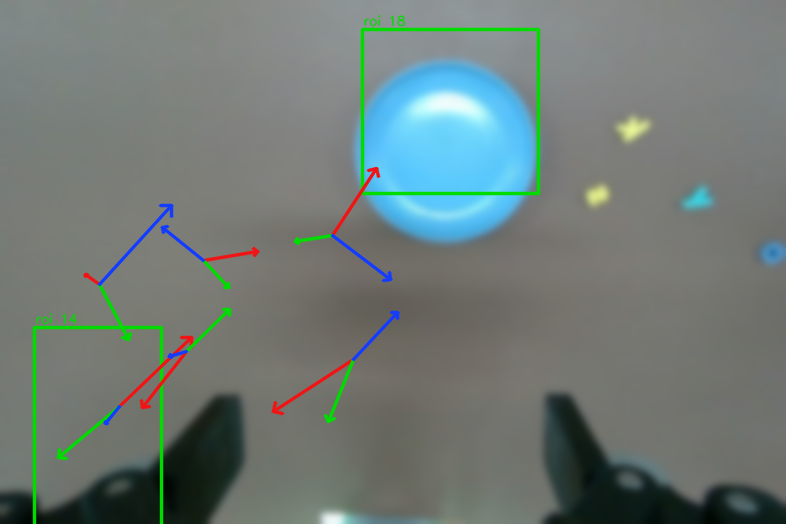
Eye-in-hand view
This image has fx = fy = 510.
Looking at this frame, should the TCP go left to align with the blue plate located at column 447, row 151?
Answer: no
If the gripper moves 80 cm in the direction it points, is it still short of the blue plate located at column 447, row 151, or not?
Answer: no
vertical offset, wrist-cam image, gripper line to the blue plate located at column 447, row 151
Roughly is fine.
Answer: 9 cm up
